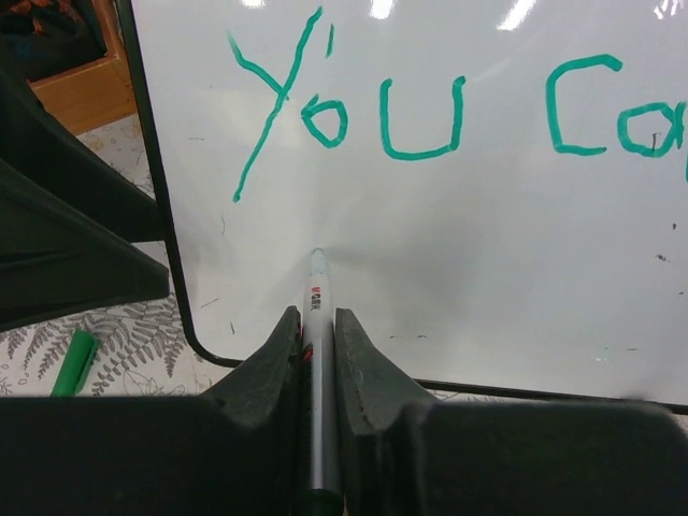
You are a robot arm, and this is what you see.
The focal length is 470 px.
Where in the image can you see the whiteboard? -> (507, 268)
